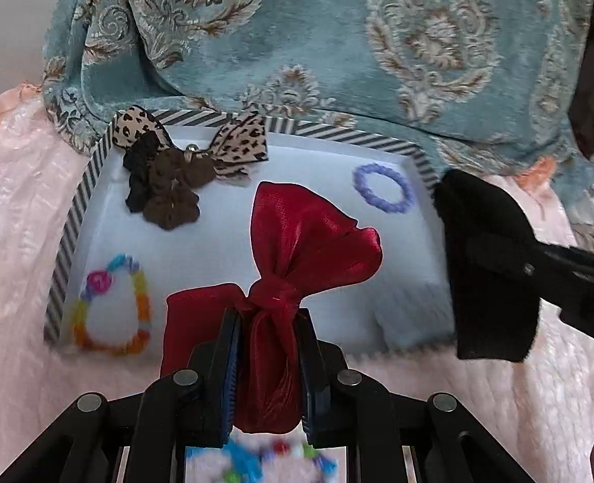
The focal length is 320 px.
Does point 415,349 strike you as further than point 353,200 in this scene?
No

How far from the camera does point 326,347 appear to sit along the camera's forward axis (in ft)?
0.31

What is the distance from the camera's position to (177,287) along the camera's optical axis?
0.21 meters

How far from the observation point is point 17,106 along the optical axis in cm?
24.9

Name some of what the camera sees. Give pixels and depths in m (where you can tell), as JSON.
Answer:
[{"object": "brown scrunchie", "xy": [169, 188], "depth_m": 0.229}, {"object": "light blue scrunchie", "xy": [415, 319], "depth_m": 0.199}, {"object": "leopard bow", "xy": [240, 147], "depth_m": 0.276}, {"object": "striped tray", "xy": [64, 263], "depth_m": 0.169}, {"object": "rainbow bracelet", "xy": [112, 306]}, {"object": "teal patterned blanket", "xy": [371, 12], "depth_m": 0.288}]

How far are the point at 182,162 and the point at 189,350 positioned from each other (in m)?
0.18

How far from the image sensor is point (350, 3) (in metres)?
0.28

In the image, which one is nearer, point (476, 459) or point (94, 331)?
point (476, 459)

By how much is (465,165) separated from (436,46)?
161 mm

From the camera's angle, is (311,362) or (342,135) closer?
(311,362)

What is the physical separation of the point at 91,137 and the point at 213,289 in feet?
0.84

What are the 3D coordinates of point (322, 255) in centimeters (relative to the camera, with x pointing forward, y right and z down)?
(12.1, 1.0, 0.5)

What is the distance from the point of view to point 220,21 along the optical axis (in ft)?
0.89

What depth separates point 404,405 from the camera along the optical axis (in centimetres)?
7.2

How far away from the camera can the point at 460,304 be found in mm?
140

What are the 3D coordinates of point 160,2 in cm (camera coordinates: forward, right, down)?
(22.3, -12.7, -23.8)

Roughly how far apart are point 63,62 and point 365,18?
1.108ft

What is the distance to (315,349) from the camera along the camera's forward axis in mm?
90
